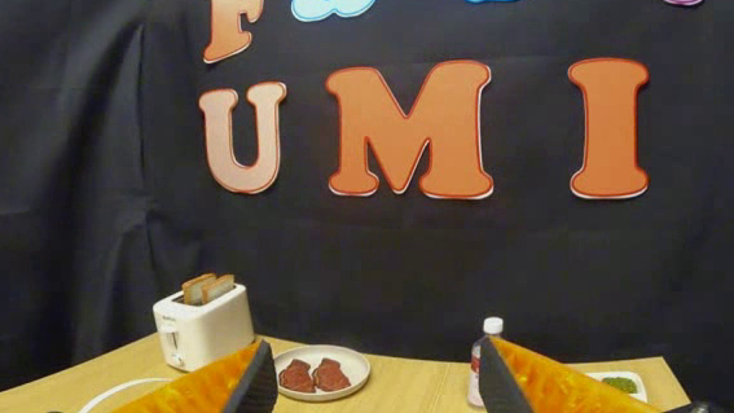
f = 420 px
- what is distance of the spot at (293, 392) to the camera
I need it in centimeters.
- 63.5 cm
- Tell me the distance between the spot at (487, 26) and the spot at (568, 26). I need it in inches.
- 6.3 in
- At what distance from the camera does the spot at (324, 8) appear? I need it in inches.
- 33.5 in
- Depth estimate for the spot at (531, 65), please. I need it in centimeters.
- 69.6 cm
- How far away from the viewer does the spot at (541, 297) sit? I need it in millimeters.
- 737 mm
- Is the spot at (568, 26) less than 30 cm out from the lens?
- no
